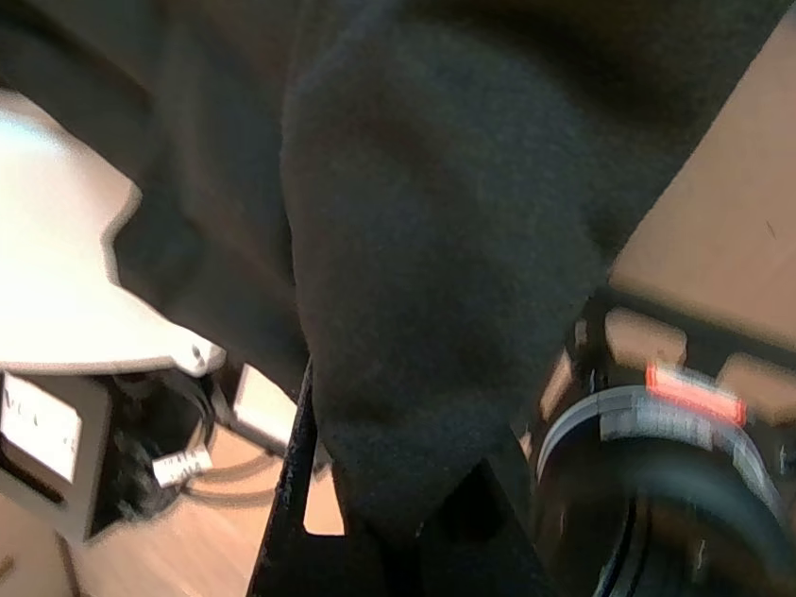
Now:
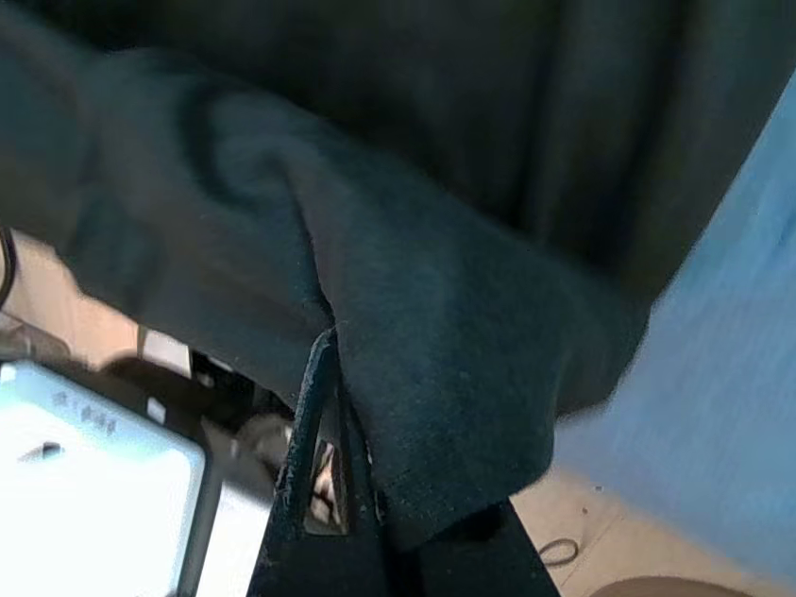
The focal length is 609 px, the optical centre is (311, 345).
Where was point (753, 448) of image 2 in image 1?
out of view
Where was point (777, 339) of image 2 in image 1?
out of view
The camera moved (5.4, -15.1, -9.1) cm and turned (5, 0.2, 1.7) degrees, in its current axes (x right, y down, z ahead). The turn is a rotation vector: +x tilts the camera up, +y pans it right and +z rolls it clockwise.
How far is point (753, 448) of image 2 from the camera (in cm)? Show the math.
Match in image 1: out of view, so can't triangulate
Depth: about 19.0 cm
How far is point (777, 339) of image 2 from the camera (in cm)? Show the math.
Match in image 1: out of view, so can't triangulate
Depth: about 16.7 cm
